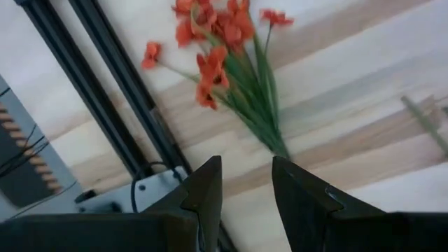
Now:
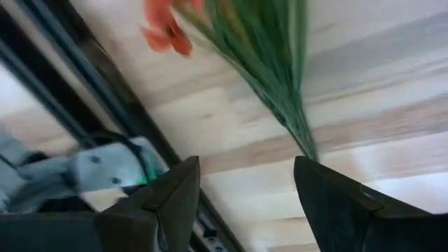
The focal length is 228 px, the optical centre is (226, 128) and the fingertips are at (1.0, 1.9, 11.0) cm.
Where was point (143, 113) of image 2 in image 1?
[179, 151]
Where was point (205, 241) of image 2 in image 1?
out of view
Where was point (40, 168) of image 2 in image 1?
[94, 202]
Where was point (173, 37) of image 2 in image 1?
[210, 100]
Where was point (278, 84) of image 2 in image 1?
[265, 126]
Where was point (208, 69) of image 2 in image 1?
[225, 120]
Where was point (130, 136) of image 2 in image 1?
[172, 167]
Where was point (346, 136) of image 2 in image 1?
[309, 159]
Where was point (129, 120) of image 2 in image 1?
[173, 156]
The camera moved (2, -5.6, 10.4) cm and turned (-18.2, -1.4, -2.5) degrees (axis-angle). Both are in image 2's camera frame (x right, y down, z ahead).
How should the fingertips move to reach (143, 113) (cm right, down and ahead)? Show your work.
Same point in image 1: (179, 151)
Lens distortion: small
Corrected for the turn = (179, 151) rotated by (18.2, 1.4, 2.5) degrees = (185, 76)
Shift in x = 185 - 143 = 42 px
Pixels from centre = 185 - 226 = -41 px
Depth = (focal length * move right - pixels from centre * move ahead) / shift = (228 * 2 - (-41) * 10.4) / 42 = (456 - (-426.4)) / 42 = 882.4 / 42 = 21.0 cm
Right of the camera = (x - centre x) * depth / focal length = (143 - 226) * 21.0 / 228 = -7.6 cm
Down from the camera = (y - centre y) * depth / focal length = (113 - 128) * 21.0 / 228 = -1.4 cm
Offset = (right, down, depth) - fingertips = (-7.6, -1.4, 21.0) - (1.0, 1.9, 11.0) = (-8.6, -3.3, 10.0) cm
Between the fingers? no
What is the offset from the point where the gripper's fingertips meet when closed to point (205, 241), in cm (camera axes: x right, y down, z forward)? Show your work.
Same point in image 1: out of view, so can't triangulate
Depth ~ 28.3 cm
Right of the camera ~ -2.6 cm
Down from the camera ~ 14.3 cm
Offset = (right, down, depth) - fingertips = (-2.6, 14.3, 28.3) - (1.0, 1.9, 11.0) = (-3.6, 12.4, 17.3) cm
Between the fingers? no
